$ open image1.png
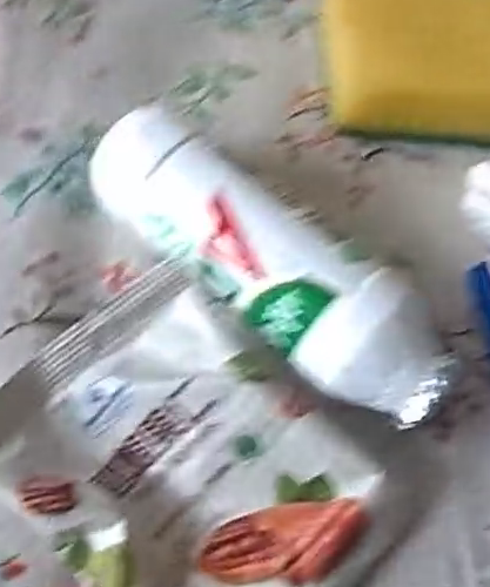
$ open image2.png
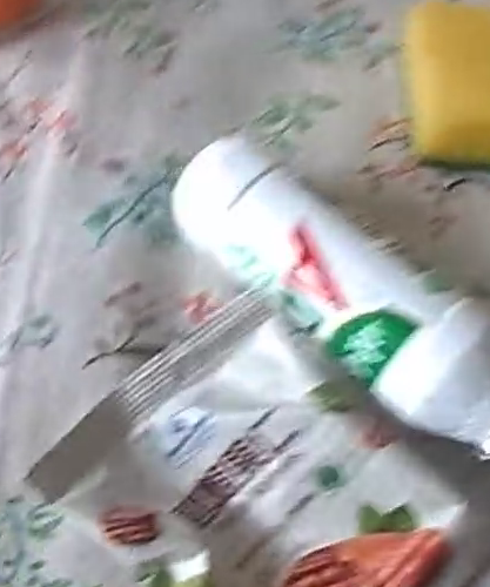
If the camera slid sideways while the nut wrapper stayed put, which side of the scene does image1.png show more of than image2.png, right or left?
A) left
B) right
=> B
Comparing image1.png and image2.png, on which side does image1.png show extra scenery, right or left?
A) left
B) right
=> B
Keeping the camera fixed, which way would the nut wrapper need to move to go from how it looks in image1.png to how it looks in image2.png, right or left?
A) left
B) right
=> B
